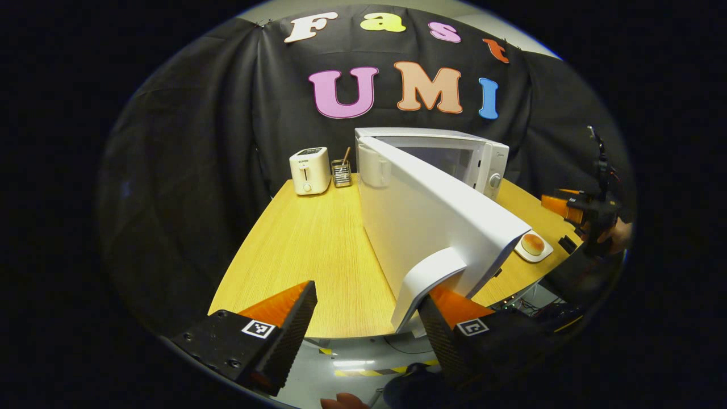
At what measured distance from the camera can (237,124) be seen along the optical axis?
1.776ft

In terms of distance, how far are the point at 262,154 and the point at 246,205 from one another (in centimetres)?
27.5

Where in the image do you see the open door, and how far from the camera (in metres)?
(431, 227), 0.144 metres

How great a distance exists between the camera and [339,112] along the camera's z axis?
2.271ft

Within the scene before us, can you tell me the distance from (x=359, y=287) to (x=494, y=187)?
0.462 metres

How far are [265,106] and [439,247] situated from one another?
87.9 cm

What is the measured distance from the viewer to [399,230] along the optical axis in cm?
21.4

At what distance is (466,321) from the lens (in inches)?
2.85

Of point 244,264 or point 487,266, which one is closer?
point 487,266

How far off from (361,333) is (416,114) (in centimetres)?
88.8

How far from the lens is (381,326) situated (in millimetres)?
220

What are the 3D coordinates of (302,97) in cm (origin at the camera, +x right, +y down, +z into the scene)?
(-26.7, -55.5, 62.9)

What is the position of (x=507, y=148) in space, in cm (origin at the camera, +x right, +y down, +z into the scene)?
(39.3, -18.4, 35.2)

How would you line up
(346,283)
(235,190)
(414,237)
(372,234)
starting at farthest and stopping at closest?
(235,190) > (372,234) > (346,283) > (414,237)

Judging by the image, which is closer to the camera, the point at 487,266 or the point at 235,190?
the point at 487,266

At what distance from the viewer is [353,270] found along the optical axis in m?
0.330

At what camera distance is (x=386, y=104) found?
675 millimetres

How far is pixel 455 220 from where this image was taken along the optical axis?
114 millimetres
